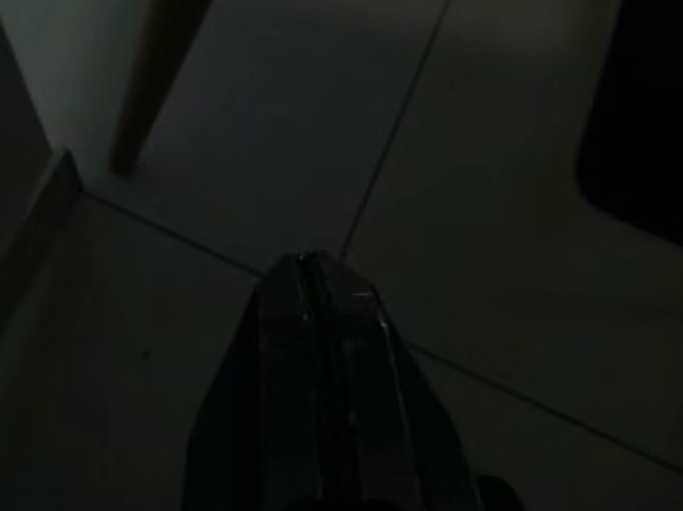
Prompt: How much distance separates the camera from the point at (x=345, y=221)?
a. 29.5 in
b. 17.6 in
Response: a. 29.5 in

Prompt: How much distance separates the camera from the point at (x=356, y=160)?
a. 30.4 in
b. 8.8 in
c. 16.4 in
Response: a. 30.4 in

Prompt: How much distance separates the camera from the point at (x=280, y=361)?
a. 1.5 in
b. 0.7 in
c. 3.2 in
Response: c. 3.2 in

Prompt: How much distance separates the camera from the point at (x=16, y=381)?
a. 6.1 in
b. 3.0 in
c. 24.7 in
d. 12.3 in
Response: c. 24.7 in

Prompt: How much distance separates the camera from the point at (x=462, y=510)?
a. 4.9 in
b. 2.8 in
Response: b. 2.8 in

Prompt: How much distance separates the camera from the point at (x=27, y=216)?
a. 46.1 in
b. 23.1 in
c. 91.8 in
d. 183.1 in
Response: b. 23.1 in

